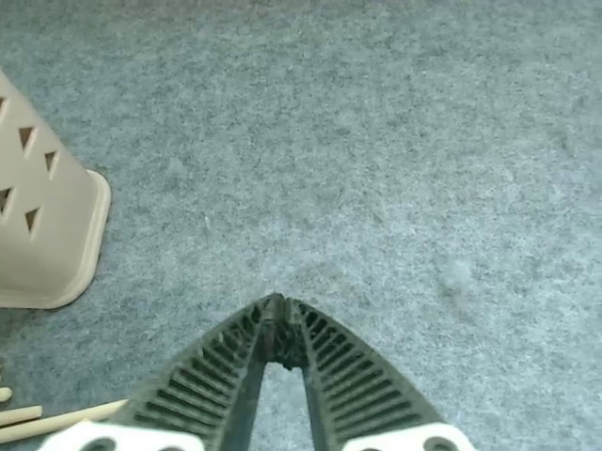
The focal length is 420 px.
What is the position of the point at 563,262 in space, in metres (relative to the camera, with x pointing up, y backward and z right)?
(-0.017, -0.201, 0.119)

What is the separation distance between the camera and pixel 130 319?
0.625ft

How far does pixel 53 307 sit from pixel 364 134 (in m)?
0.174

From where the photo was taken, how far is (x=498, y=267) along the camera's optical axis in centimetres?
20.0

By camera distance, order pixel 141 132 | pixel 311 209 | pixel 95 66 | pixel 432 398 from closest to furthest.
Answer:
1. pixel 432 398
2. pixel 311 209
3. pixel 141 132
4. pixel 95 66

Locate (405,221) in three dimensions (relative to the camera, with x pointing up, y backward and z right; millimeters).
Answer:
(2, -210, 47)

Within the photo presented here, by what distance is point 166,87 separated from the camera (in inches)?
9.77

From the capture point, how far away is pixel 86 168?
0.225 meters

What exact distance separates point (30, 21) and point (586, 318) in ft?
1.184

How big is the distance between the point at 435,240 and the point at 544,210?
0.058 m

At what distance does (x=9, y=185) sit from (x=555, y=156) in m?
0.248

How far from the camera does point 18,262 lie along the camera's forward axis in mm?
162

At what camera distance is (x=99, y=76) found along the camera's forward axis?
25.2 cm

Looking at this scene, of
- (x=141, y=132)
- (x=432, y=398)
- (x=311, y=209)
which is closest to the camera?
(x=432, y=398)

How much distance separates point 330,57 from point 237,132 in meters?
0.077

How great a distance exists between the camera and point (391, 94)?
245mm

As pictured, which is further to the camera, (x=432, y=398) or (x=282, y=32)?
(x=282, y=32)

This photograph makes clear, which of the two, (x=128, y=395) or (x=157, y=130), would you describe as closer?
(x=128, y=395)

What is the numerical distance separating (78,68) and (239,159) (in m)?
0.121

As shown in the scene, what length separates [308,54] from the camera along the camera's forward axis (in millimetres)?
259

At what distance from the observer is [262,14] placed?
27.4 cm

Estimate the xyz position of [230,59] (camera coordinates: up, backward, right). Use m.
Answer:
(0.101, -0.257, -0.049)

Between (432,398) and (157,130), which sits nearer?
(432,398)
